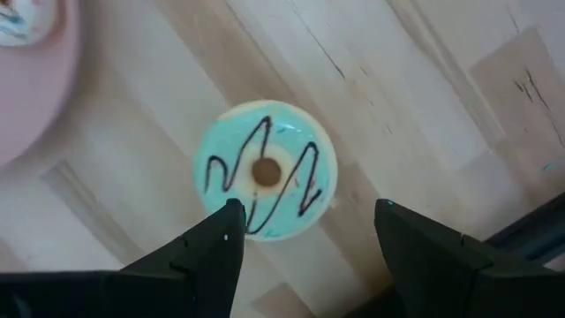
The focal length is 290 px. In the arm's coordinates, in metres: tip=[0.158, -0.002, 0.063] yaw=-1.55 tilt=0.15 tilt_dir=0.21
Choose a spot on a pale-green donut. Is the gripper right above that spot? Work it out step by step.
Pale-green donut: at (265, 172)
Where the gripper would land: (305, 176)
Offset right in the image: about -0.022 m
Offset up in the image: about 0.002 m
Image right, in the arm's axes = (cos(yaw), sin(yaw)) = (cos(-1.55), sin(-1.55)) = (0.021, -1.000)
Image up, in the arm's axes = (-sin(yaw), cos(yaw)) = (1.000, 0.021)
Move = offset right * image right + offset up * image up = -0.022 * (0.021, -1.000) + 0.002 * (1.000, 0.021) = (0.002, 0.022) m
Goal = tip + move = (0.158, -0.002) + (0.002, 0.022) = (0.160, 0.020) m
Length of the move = sqrt(0.002^2 + 0.022^2) = 0.022 m
Lined up (within 0.02 m)? 0.022 >= 0.02, so no
